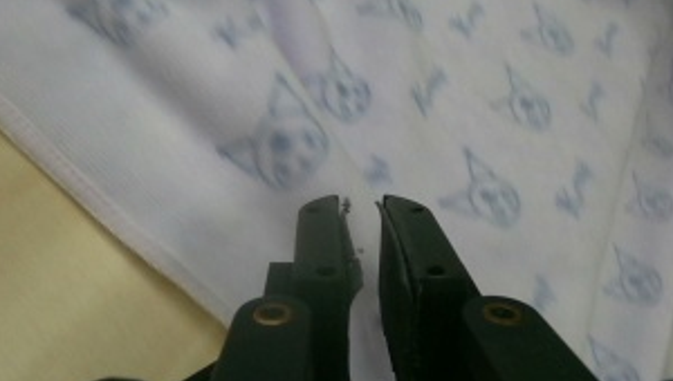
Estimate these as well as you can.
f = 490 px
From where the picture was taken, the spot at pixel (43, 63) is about 0.12 m away.
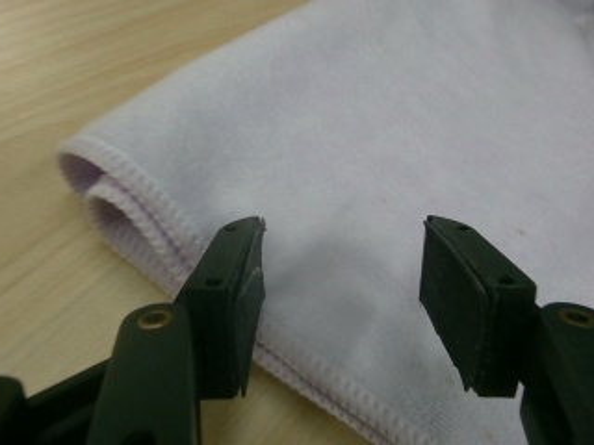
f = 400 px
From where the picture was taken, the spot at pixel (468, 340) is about 0.08 m away.
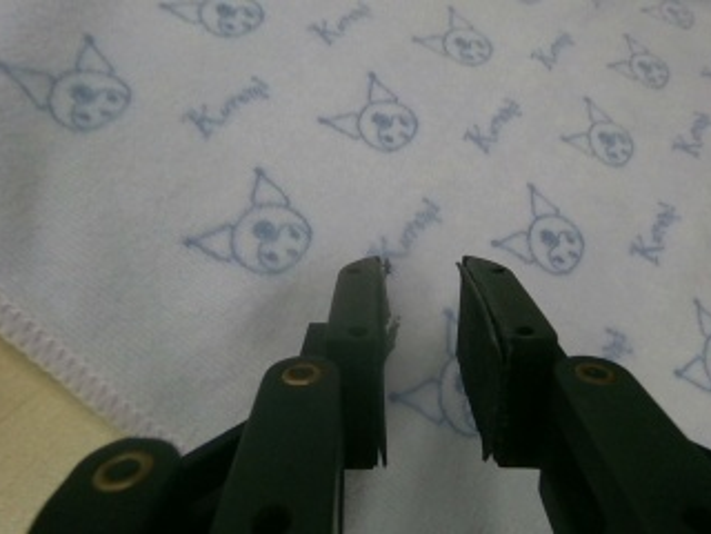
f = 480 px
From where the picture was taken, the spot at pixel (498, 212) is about 0.16 m away.
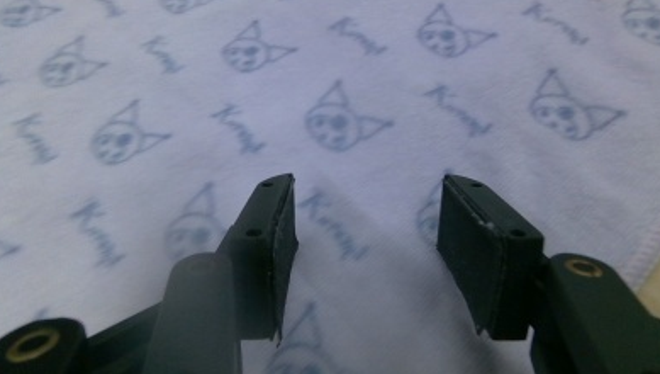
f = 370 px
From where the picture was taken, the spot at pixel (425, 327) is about 0.11 m away.
